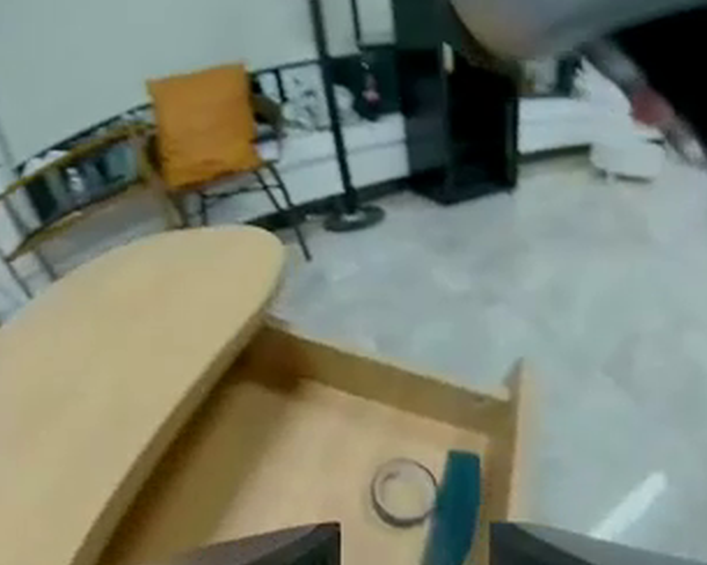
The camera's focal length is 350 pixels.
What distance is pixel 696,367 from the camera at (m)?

0.575

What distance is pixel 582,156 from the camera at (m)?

2.294

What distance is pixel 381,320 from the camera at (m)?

0.988

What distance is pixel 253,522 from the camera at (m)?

0.235

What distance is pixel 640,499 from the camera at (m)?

0.391

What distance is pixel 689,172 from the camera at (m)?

1.867

